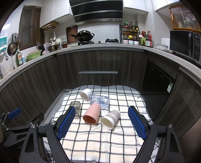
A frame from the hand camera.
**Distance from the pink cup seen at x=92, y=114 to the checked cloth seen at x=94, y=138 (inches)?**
Just about 4.6 in.

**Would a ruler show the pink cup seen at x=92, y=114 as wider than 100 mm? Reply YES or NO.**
NO

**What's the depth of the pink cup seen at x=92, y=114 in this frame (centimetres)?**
Close to 34.9 cm.

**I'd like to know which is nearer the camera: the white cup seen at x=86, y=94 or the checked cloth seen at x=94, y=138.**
The checked cloth, by the look of it.

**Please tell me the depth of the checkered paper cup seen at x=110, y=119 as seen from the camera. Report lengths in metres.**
0.322 m, roughly.

